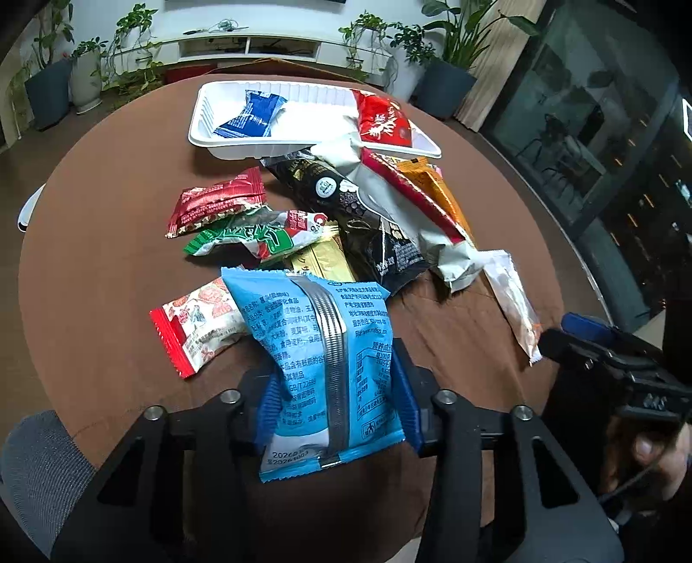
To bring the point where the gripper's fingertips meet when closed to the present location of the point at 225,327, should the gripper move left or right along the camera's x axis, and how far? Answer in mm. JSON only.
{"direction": "left", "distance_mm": 62}

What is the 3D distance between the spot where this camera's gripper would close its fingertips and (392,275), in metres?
0.060

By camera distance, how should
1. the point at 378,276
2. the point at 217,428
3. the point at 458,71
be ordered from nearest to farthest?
the point at 217,428 < the point at 378,276 < the point at 458,71

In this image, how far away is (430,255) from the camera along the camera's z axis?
193 mm

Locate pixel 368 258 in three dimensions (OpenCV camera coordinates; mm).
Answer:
(19, -11, 169)

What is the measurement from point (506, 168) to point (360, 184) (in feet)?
7.768

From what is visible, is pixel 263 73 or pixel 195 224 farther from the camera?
pixel 263 73

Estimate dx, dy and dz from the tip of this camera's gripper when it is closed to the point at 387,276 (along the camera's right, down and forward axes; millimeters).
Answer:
(31, -35, 34)

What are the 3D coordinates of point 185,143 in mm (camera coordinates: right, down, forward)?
(-168, -146, 235)

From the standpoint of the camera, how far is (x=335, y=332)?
3.71 inches

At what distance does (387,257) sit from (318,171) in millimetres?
83

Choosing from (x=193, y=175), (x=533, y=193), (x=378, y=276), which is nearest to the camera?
(x=378, y=276)

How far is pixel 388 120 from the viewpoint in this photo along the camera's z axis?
0.934 ft

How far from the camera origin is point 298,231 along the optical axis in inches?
6.52

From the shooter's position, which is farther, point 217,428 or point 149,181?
point 149,181

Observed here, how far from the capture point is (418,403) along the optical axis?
0.075m

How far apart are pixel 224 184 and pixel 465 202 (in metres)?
0.270

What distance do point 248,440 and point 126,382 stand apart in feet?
0.359

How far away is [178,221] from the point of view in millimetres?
169

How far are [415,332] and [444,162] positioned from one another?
11.24 inches

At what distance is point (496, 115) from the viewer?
194.3cm

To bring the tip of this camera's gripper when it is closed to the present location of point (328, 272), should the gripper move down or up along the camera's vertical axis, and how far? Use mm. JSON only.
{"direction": "up", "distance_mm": 38}

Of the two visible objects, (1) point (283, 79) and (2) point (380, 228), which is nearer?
(2) point (380, 228)

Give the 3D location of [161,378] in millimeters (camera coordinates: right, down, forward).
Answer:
(-99, 57, 119)

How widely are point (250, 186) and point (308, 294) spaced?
0.399 ft

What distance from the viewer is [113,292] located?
0.134m

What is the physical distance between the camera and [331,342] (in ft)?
0.306
